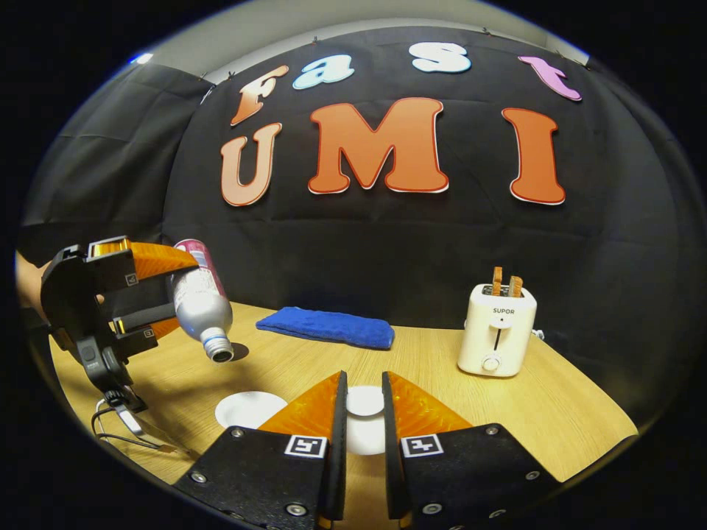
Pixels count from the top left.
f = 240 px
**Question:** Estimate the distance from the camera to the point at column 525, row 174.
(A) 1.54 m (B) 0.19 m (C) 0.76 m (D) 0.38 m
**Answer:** D

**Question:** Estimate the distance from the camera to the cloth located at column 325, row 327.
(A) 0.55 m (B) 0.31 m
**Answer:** A

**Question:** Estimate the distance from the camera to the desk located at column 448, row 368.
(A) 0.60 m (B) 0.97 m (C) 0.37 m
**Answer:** C

